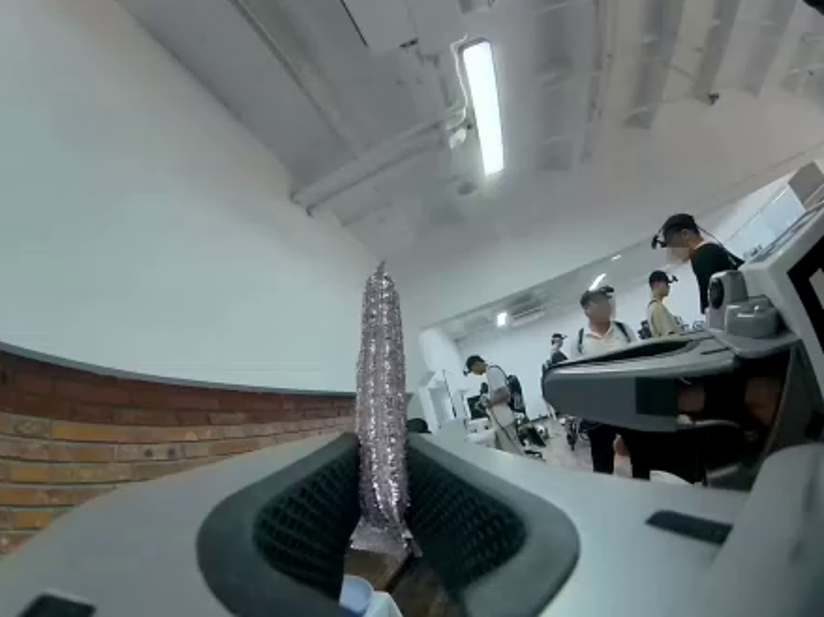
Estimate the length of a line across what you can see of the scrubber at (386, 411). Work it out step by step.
Physical size ≈ 1.9 cm
Endpoints: (355, 411), (406, 411)
Apparent size = 406 − 355 = 51 px
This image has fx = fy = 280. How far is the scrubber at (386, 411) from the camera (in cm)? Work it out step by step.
Depth = focal length × physical size ÷ apparent size = 280 × 1.9 ÷ 51 = 10.4 cm
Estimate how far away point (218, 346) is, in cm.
102.4
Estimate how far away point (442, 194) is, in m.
3.044
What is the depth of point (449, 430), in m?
3.500
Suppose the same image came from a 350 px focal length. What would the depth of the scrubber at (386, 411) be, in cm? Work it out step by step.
Depth = focal length × physical size ÷ apparent size = 350 × 1.9 ÷ 51 = 13.0 cm
